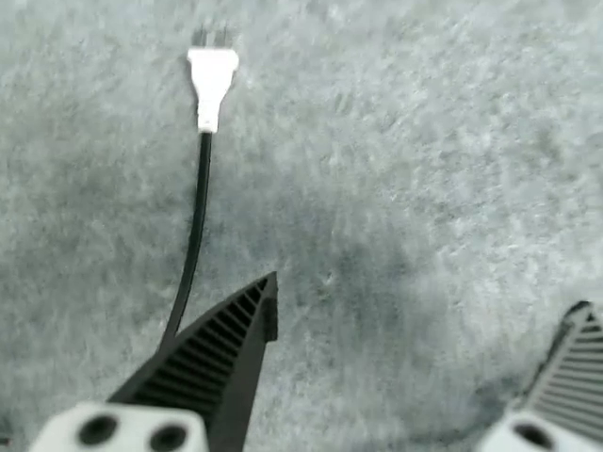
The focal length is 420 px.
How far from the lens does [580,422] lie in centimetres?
7.3

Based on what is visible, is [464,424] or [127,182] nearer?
[464,424]

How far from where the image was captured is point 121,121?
0.734 ft

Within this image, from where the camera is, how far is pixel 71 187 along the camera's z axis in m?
0.222

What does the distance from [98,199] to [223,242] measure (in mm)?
70

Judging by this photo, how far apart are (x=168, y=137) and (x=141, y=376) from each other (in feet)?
0.522

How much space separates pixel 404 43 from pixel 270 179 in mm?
95

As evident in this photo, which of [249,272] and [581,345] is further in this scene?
[249,272]

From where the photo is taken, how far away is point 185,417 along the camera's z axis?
0.072 m

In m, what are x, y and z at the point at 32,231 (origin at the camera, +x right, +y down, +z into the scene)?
(-0.139, 0.003, 0.222)

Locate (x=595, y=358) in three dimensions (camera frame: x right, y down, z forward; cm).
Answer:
(6.0, 2.7, 8.7)

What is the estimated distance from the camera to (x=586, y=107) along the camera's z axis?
7.89 inches

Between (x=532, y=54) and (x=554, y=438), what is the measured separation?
0.198 metres

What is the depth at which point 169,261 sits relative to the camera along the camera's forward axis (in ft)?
0.694

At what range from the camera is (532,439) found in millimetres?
66

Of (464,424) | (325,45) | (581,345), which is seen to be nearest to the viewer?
(581,345)

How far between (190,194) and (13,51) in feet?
0.439

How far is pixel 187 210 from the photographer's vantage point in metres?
0.214

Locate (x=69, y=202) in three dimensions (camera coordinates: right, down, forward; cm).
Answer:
(-12.0, -1.2, 22.1)

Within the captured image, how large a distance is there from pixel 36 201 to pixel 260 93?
0.130 metres

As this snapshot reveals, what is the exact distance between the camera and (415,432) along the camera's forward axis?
19.2cm

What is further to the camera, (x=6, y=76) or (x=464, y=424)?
(x=6, y=76)

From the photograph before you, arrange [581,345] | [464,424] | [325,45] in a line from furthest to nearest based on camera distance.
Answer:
[325,45]
[464,424]
[581,345]
